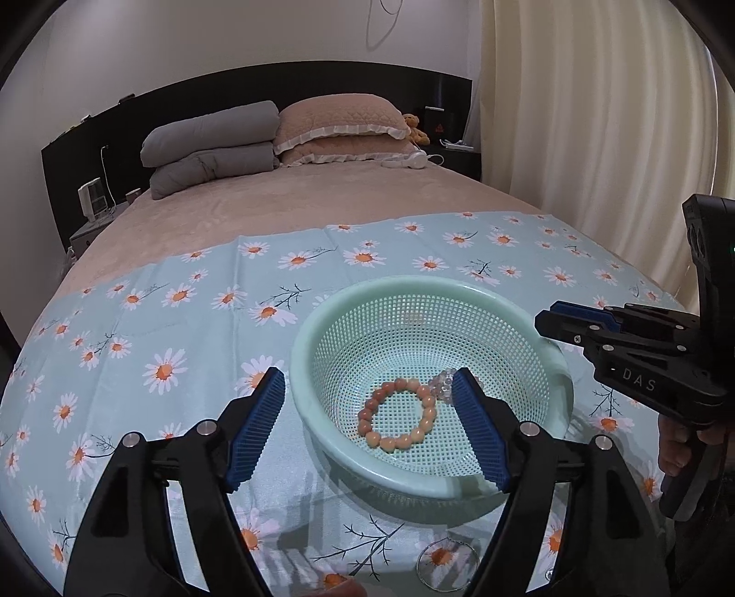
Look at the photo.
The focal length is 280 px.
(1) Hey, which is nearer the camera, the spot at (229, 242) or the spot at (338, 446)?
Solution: the spot at (338, 446)
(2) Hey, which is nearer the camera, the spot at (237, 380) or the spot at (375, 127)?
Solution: the spot at (237, 380)
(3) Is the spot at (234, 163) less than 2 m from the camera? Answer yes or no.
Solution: yes
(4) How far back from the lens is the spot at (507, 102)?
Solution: 1.149 m
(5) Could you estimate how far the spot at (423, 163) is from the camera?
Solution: 1.058 m
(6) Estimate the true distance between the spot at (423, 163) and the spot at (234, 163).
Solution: 0.797 m
